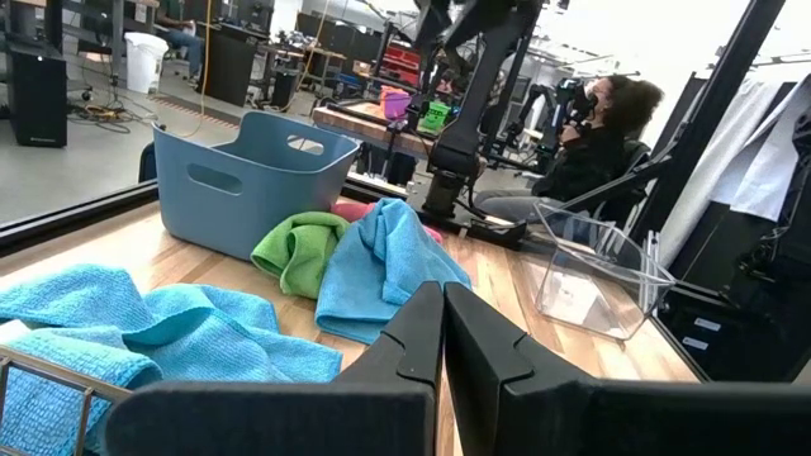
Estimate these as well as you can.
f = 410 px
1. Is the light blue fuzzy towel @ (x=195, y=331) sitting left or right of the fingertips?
Left
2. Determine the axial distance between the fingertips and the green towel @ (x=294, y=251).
29.4 centimetres
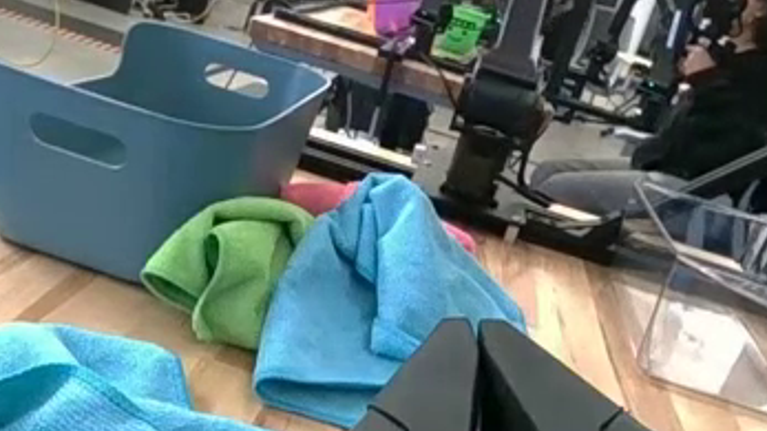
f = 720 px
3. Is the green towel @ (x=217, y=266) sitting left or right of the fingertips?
Left
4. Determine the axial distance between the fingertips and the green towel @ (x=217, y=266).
29.3 centimetres
